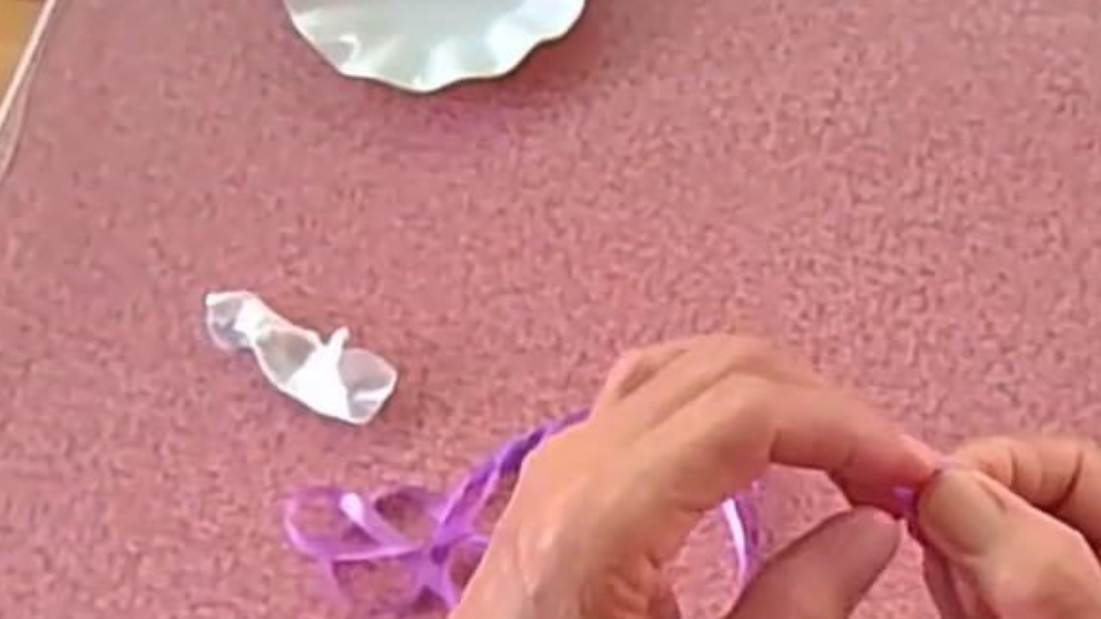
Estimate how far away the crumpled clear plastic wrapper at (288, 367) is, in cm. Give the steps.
Edges: (203, 300), (387, 402)
Real span ≈ 11.2 cm
Apparent span = √((387 - 203)² + (402 - 300)²) = 210 px
Focal length ≈ 1330 px
Distance = focal length × real span / apparent span = 1330 × 11.2 / 210 = 70.9 cm
